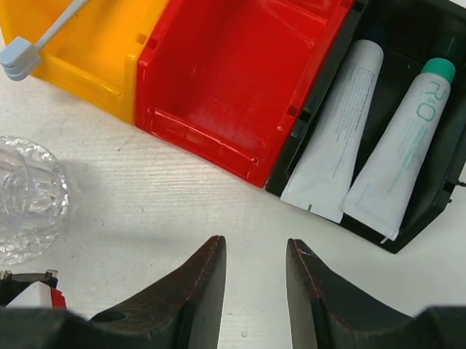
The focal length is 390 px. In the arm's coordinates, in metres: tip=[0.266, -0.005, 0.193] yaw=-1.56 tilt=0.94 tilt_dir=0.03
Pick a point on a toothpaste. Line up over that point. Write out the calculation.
Toothpaste: at (379, 195)
Going straight down, the gripper lands at: (262, 233)
Gap right in the picture ≈ 0.090 m
Gap up in the picture ≈ 0.031 m
Picture right, in the arm's axes = (cos(yaw), sin(yaw)) = (cos(-1.56), sin(-1.56)) = (0.011, -1.000)
Picture up, in the arm's axes = (-sin(yaw), cos(yaw)) = (1.000, 0.011)
Move = gap right × picture right + gap up × picture up = 0.090 × (0.011, -1.000) + 0.031 × (1.000, 0.011) = (0.032, -0.090) m
Goal = tip + move = (0.266, -0.005) + (0.032, -0.090) = (0.298, -0.095) m
Length of the move = √(0.032² + (-0.090)²) = 0.096 m
Lined up to begin with (within 0.02 m)? 0.096 ≥ 0.02, so no
